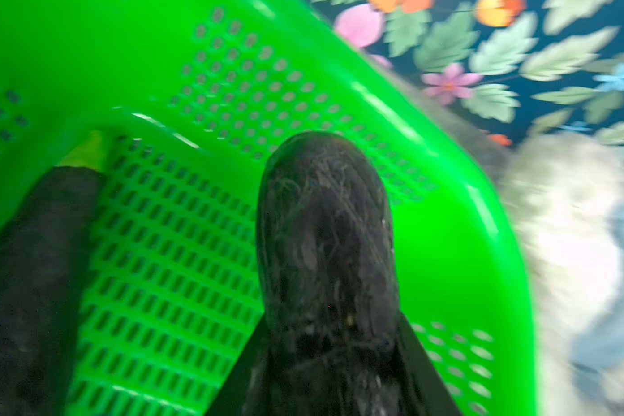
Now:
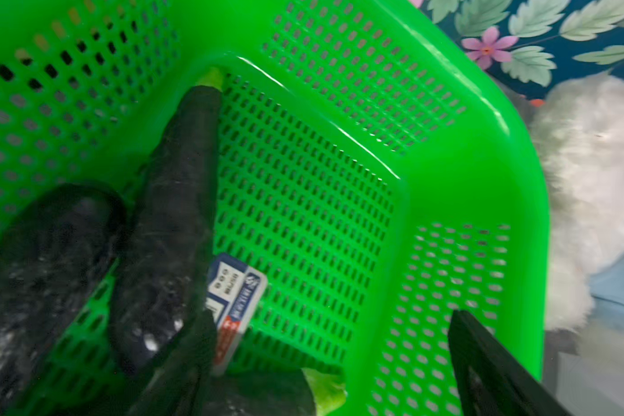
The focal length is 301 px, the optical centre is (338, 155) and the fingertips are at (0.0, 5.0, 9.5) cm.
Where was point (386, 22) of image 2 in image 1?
[332, 84]
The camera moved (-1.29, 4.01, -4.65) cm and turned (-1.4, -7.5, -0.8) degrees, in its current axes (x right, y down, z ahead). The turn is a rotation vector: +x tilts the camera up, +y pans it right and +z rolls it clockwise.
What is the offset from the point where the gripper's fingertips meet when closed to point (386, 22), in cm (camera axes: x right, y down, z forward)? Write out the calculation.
Same point in image 1: (332, 84)
Lens distortion: small, but non-square pixels can throw off triangulation
Estimated depth ~ 17.2 cm
Right of the camera ~ 2.7 cm
Down from the camera ~ -7.1 cm
From the fingertips = (right, down, depth) - fingertips = (2.7, -7.1, 17.2) - (0.0, 5.0, 9.5) = (2.7, -12.1, 7.7) cm
If I closed now, would that point be between the fingertips? no
